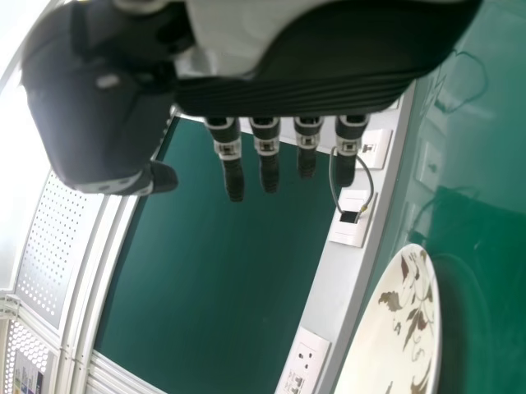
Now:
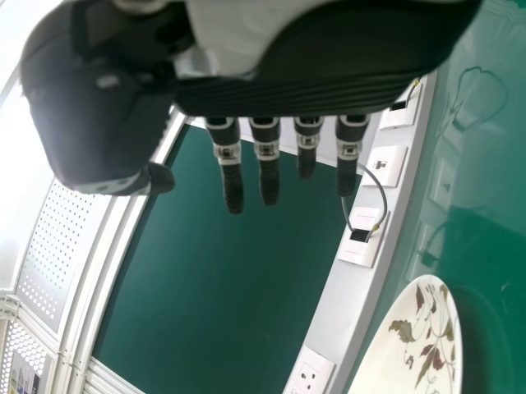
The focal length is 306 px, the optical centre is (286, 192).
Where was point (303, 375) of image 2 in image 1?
[300, 355]
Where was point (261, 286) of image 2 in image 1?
[256, 270]
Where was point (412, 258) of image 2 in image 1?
[401, 237]
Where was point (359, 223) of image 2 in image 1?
[348, 205]
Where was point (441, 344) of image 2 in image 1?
[424, 306]
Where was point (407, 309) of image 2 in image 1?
[394, 280]
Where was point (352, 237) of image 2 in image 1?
[341, 219]
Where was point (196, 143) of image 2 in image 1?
[186, 134]
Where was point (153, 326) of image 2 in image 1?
[152, 315]
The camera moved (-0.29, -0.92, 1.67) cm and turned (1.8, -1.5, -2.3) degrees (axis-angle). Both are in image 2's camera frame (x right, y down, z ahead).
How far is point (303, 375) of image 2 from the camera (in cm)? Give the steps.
Same point in image 1: (300, 355)
Lens distortion: too large to triangulate
Depth ≈ 50.3 cm
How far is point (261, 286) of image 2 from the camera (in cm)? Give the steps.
Same point in image 1: (256, 270)
Lens distortion: small
With the camera's turn undone = (256, 270) rotated by (-1.8, 1.5, 2.3) degrees = (261, 279)
Shift in y = 279 - 286 = -7 px, too small to triangulate
Depth ≈ 58.8 cm
